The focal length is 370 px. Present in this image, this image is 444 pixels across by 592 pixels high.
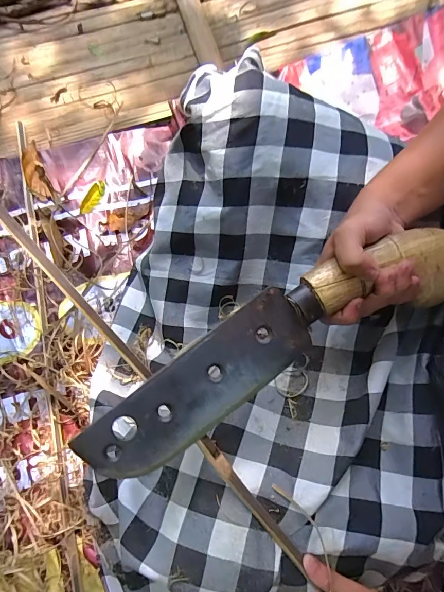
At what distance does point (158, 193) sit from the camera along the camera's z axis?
46.7 centimetres

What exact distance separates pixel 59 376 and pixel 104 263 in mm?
180

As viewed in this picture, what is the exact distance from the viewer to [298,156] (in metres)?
0.402

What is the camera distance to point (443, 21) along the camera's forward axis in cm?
70.6

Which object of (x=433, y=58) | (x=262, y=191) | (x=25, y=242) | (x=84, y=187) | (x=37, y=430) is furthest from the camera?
(x=433, y=58)

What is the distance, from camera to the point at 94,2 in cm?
72.0

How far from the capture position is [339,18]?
723 millimetres

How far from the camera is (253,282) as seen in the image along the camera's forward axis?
17.45 inches

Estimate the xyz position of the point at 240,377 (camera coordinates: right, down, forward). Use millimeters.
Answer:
(15, 70, 310)

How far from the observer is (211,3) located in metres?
0.729

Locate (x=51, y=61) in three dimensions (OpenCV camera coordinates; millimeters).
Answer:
(-303, -409, 683)

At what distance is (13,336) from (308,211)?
44.2 centimetres

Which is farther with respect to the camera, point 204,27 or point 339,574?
point 204,27

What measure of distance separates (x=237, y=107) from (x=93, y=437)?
34.9cm

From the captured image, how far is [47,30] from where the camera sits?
70.6 centimetres

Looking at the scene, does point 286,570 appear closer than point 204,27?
Yes

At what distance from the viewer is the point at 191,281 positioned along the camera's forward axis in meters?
0.445

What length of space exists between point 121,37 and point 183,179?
44.0cm

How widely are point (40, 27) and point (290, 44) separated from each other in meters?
0.451

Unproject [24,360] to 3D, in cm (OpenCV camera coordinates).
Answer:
(-28.6, 9.4, 50.9)

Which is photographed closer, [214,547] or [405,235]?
[214,547]

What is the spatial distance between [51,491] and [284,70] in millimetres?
760

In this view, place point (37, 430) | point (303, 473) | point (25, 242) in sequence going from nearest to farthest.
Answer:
point (25, 242)
point (303, 473)
point (37, 430)
